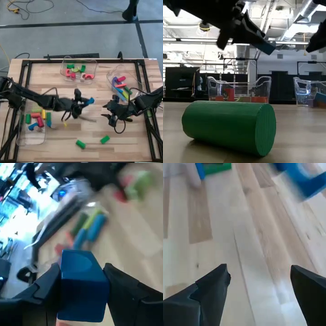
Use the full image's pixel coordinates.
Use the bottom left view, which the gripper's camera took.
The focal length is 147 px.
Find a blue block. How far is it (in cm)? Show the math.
Pixel: (82, 283)
Opposite edges: (61, 284), (109, 287)
Apparent span = √((109 − 61)² + (287 − 284)²) = 48 px
Actual span ≈ 2.8 cm
Depth = focal length × actual span ÷ apparent span = 147 × 2.8 ÷ 48 = 8.6 cm
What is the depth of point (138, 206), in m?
0.326
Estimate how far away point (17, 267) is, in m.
3.153
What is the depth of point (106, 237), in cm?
36.2
